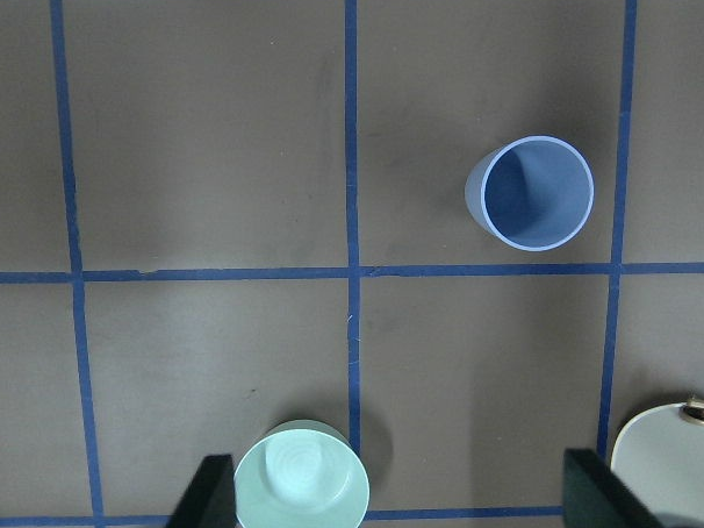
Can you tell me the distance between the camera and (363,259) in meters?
0.482

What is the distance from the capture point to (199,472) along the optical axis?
0.133 meters

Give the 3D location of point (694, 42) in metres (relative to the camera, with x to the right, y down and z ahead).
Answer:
(0.292, -0.189, 0.458)

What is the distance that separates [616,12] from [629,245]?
20.0 cm

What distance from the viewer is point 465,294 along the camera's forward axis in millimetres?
489

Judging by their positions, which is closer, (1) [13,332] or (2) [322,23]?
(2) [322,23]

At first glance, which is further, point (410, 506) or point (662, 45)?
point (410, 506)

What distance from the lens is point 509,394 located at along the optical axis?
50.4 cm

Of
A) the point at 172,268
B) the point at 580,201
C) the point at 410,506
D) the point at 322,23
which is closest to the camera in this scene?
the point at 580,201

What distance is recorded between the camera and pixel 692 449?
509 millimetres

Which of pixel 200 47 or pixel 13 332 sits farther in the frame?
pixel 13 332

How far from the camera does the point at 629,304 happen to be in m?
0.493

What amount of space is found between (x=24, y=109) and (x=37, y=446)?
0.998 ft

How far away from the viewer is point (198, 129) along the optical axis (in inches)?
18.19

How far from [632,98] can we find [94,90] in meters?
0.458

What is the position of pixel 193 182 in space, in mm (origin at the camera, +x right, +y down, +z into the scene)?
(-137, -71, 469)

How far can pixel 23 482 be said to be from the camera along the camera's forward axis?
509 millimetres

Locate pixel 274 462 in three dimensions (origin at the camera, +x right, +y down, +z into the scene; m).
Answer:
(-0.073, 0.186, 0.507)

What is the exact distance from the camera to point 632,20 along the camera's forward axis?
0.454m

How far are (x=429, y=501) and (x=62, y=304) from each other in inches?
15.25

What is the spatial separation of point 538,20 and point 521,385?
322 millimetres

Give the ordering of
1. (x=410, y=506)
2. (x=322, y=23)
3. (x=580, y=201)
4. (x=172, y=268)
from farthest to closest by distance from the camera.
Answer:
(x=410, y=506), (x=172, y=268), (x=322, y=23), (x=580, y=201)
